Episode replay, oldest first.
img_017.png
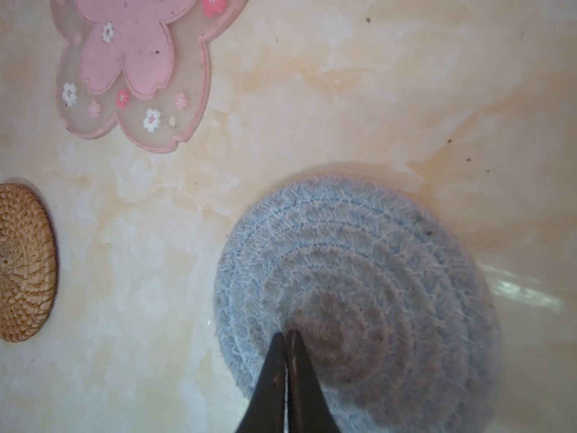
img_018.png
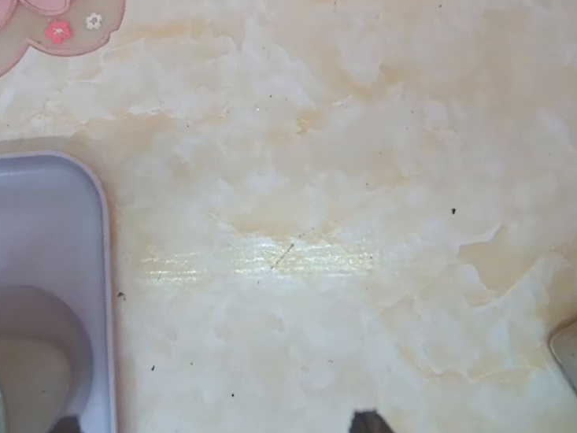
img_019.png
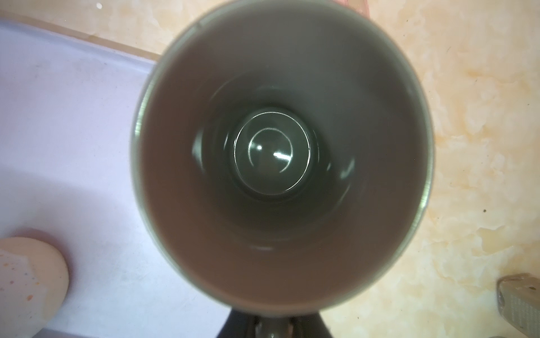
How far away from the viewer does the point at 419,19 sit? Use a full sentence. The estimated depth of the point at 419,19 from the camera is 0.189 meters.
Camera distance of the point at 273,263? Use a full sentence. Relative to the camera, the point at 273,263 sits at a depth of 0.068 meters.
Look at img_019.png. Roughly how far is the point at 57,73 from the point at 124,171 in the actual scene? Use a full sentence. Between the point at 57,73 and the point at 124,171, the distance is 0.104 meters.
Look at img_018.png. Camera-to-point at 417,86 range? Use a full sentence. The point at 417,86 lies at roughly 0.307 meters from the camera.
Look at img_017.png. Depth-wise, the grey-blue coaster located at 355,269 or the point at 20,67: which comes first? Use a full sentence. Of the grey-blue coaster located at 355,269 and the point at 20,67, the one in front from the camera's view is the grey-blue coaster located at 355,269.
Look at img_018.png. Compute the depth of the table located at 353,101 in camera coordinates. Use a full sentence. The table located at 353,101 appears at a camera distance of 0.301 meters.
